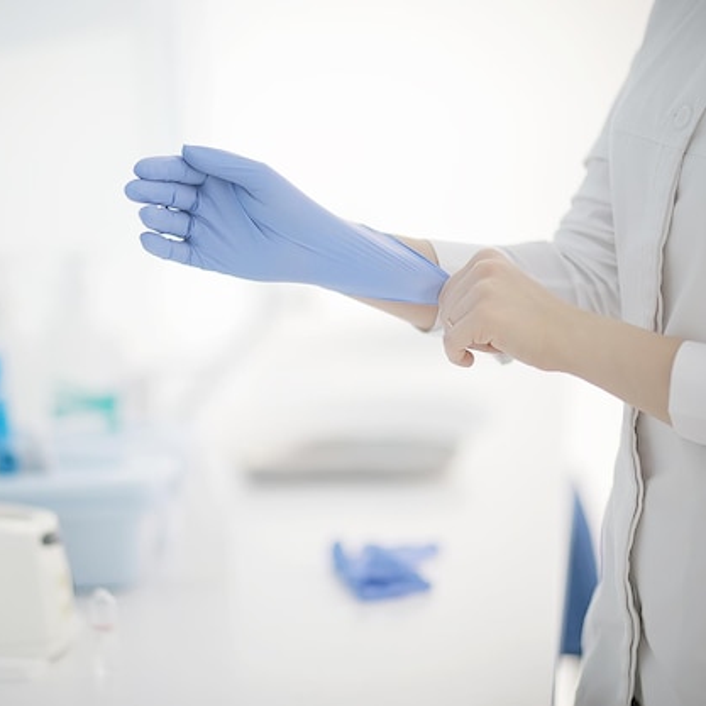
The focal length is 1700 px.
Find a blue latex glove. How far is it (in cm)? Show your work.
Position in the image: (268, 231)
Opposite edges: (129, 183), (441, 285)
Size in pixels = √((441 − 129)² + (285 − 183)²) = 328 px
Actual size ≈ 24.9 cm
Distance from the camera = focal length × actual size ÷ size in pixels = 1700 × 24.9 ÷ 328 = 129.1 cm
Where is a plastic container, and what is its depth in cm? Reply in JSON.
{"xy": [80, 503], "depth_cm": 153.1}
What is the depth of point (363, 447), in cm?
189.1
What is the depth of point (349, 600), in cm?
153.3
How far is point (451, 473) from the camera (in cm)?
187.6
